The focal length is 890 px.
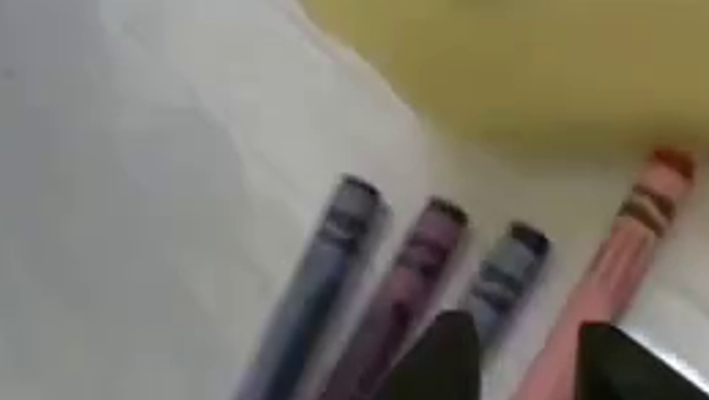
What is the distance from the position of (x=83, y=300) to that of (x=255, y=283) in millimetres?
41

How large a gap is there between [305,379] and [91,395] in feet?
0.166

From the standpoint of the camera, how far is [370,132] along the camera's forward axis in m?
0.201

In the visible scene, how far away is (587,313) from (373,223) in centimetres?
4.9

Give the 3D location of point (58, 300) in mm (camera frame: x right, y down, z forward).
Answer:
(-66, 23, 209)

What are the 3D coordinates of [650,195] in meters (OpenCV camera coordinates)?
(0.057, -0.001, 0.168)

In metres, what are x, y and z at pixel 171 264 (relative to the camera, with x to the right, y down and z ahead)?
(-0.040, 0.014, 0.204)

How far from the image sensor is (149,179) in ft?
0.702

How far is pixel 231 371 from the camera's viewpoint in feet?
0.619

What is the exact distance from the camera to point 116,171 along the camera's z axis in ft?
0.714

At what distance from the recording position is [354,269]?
18.5 cm

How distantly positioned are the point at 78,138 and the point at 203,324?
0.202 ft

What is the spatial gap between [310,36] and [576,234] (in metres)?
0.082

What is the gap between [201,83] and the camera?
22.0cm

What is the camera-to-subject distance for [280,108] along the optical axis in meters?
0.212

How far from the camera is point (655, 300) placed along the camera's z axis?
0.551 feet

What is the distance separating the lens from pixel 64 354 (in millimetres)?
203

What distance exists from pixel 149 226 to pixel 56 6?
72 millimetres
